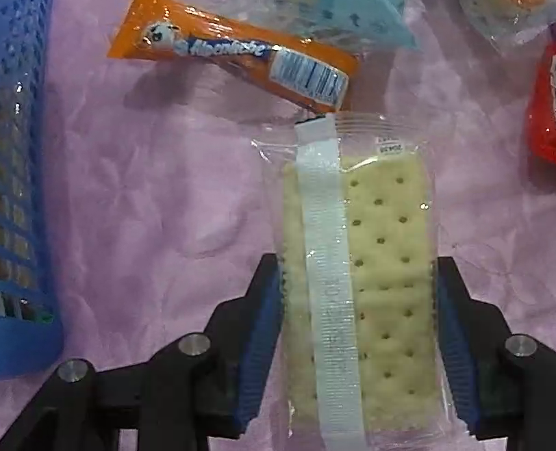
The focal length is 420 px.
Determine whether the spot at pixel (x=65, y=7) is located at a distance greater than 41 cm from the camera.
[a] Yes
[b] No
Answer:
b
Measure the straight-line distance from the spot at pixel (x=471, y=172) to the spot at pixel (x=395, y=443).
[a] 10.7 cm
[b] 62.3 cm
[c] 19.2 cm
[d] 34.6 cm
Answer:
a
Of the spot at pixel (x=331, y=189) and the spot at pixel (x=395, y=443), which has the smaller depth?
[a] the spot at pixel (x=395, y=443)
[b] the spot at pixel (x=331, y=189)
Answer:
b
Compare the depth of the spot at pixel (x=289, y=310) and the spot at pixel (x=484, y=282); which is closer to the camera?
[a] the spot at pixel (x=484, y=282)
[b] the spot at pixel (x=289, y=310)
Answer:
b
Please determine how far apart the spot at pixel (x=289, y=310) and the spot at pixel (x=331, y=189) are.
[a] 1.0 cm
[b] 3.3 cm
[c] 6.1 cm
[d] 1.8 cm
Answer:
b
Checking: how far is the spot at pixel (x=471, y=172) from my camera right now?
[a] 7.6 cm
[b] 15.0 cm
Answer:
b
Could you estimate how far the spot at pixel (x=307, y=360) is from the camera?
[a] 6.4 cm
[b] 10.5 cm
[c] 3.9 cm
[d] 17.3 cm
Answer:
b
